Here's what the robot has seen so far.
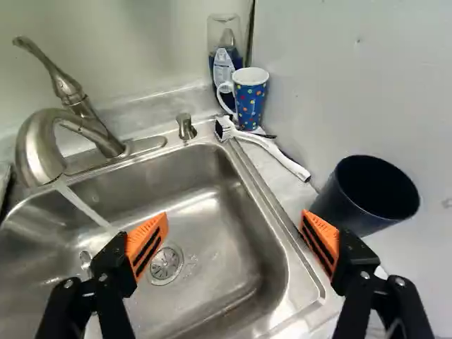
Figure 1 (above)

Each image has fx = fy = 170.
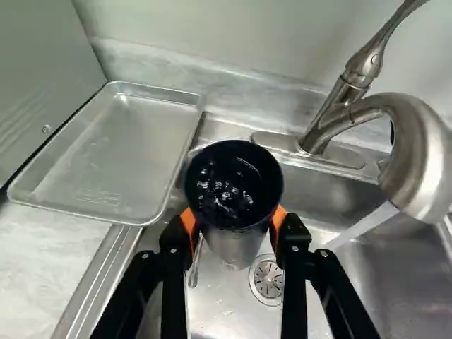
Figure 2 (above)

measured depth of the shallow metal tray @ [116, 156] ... 30.6 cm
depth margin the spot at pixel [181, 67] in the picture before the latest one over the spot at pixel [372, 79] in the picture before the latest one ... 24.6 cm
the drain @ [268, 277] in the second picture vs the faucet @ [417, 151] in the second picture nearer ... the faucet
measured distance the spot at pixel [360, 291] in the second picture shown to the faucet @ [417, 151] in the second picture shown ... 45.7 cm
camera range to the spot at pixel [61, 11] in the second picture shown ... 25.1 cm
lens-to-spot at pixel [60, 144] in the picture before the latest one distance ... 43.8 cm
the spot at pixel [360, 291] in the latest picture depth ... 41.0 cm
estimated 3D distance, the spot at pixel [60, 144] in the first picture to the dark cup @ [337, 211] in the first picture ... 64.3 cm
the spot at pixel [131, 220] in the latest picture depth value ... 24.0 cm
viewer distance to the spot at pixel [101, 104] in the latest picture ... 36.1 cm
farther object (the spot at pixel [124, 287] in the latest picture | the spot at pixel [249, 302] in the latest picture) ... the spot at pixel [249, 302] in the latest picture
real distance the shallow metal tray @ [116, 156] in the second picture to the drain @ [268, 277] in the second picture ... 44.4 cm
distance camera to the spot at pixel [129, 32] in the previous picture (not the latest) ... 36.2 cm
